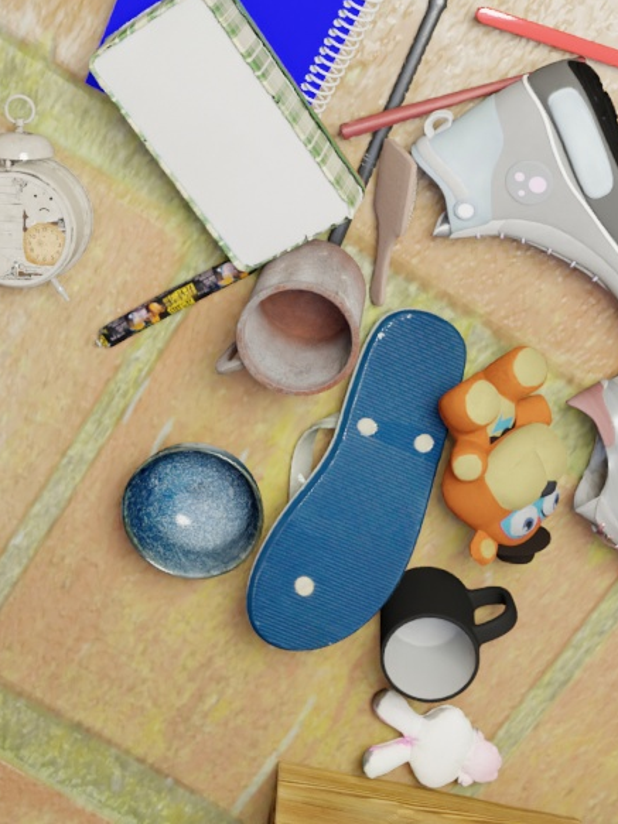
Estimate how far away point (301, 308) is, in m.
0.938
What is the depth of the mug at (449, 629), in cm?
105.5
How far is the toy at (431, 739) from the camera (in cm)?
111.4
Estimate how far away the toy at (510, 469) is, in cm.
100.8
